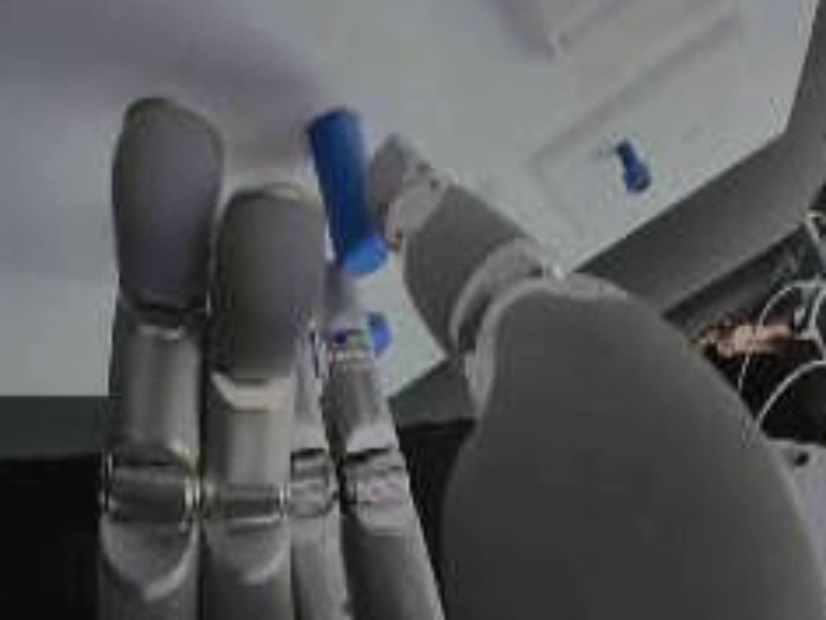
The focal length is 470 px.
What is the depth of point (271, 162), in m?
0.145
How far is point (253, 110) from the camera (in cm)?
12.4
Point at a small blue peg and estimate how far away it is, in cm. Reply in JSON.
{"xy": [344, 187], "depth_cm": 12.3}
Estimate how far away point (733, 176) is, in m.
0.325
